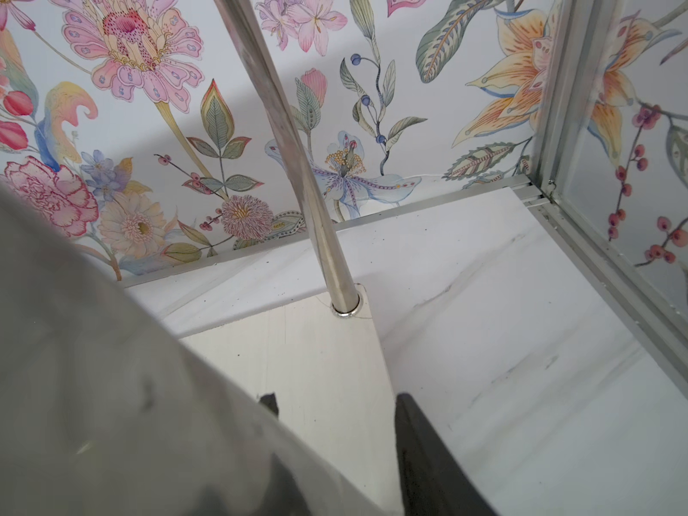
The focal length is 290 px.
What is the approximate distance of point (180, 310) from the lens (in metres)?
0.427

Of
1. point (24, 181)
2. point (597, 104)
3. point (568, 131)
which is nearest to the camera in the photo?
point (597, 104)

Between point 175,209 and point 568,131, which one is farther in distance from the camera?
point 175,209

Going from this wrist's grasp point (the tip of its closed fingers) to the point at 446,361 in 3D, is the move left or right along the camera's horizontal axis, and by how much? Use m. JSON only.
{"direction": "right", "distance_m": 0.103}

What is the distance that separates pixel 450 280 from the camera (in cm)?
34.0

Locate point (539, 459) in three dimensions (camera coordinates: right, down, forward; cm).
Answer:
(14.3, 13.8, 22.5)

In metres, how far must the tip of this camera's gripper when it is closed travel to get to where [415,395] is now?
0.202

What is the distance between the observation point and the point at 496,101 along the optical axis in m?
0.382

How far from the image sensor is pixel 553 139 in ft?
1.275

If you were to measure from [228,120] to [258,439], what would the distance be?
0.404 meters

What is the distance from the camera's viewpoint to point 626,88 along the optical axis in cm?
29.8

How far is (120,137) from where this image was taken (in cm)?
38.8

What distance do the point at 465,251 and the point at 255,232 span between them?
0.340 meters

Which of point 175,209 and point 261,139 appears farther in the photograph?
point 175,209

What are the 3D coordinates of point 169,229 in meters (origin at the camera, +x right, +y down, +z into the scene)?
(-0.305, -0.048, 0.491)

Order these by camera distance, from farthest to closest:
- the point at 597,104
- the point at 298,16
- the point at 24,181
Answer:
1. the point at 24,181
2. the point at 597,104
3. the point at 298,16

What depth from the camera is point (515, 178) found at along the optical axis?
44.3cm

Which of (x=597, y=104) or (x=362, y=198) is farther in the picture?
(x=362, y=198)

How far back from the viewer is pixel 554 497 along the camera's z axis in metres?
0.211

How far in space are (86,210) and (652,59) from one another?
2.420 feet

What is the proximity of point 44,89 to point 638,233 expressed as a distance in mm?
723

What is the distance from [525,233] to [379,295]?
188mm

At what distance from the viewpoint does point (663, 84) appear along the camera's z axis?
264mm

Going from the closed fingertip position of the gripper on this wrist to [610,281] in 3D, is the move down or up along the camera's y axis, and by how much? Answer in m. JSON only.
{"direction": "up", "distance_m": 0.024}

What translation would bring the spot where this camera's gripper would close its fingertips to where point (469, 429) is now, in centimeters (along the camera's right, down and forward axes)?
(10.7, 8.5, 15.0)

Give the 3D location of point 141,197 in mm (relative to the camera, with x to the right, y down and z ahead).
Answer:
(-327, -92, 449)

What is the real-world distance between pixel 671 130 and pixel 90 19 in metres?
0.597
